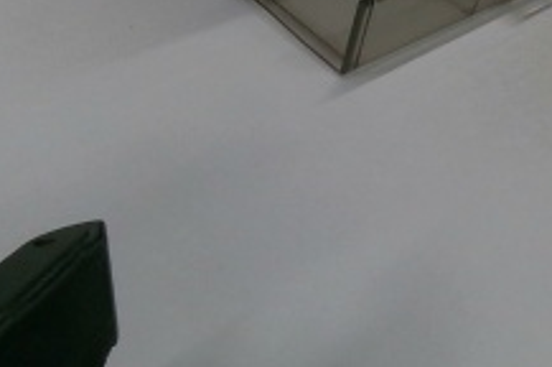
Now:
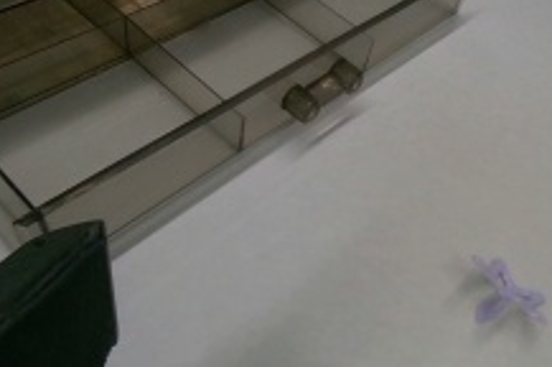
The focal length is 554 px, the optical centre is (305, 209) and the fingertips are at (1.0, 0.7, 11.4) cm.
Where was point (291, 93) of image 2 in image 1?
out of view
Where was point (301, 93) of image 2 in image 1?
out of view
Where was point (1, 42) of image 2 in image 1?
out of view
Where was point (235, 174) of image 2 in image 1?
[466, 31]
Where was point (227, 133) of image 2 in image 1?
[458, 0]
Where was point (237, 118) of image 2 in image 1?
out of view
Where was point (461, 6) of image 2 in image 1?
out of view
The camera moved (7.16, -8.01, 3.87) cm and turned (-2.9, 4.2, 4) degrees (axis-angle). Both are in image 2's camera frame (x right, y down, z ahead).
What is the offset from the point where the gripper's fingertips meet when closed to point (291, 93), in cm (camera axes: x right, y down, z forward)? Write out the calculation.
In image 1: out of view, so can't triangulate
Depth ≈ 19.6 cm
Right of the camera = (x - centre x) × depth / focal length = (291 - 305) × 19.6 / 554 = -0.5 cm
Down from the camera = (y - centre y) × depth / focal length = (93 - 209) × 19.6 / 554 = -4.1 cm
Offset = (right, down, depth) - fingertips = (-0.5, -4.1, 19.6) - (1.0, 0.7, 11.4) = (-1.5, -4.8, 8.2) cm
Between the fingers? no
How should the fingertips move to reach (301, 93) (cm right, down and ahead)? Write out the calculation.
In image 1: out of view, so can't triangulate
Depth ≈ 19.6 cm
Right of the camera = (x - centre x) × depth / focal length = (301 - 305) × 19.6 / 554 = -0.1 cm
Down from the camera = (y - centre y) × depth / focal length = (93 - 209) × 19.6 / 554 = -4.1 cm
Offset = (right, down, depth) - fingertips = (-0.1, -4.1, 19.6) - (1.0, 0.7, 11.4) = (-1.1, -4.8, 8.2) cm
Between the fingers? no
